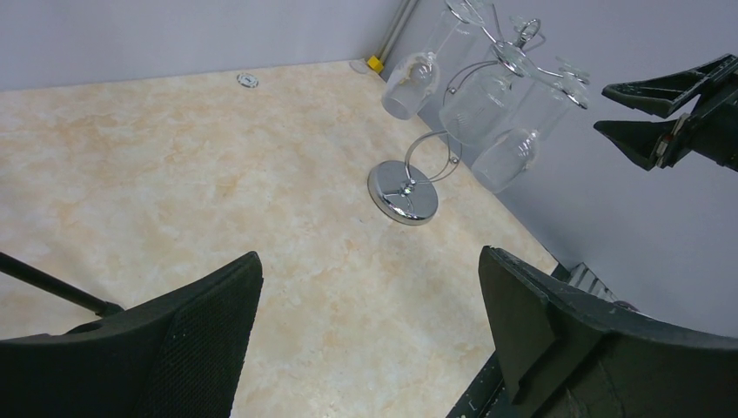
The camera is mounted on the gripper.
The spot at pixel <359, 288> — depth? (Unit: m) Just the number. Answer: 0.566
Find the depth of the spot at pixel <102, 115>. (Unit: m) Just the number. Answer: 0.546
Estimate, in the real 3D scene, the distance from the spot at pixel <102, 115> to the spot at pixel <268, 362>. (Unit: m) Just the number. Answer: 0.433
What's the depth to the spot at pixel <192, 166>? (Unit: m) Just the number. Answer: 0.563
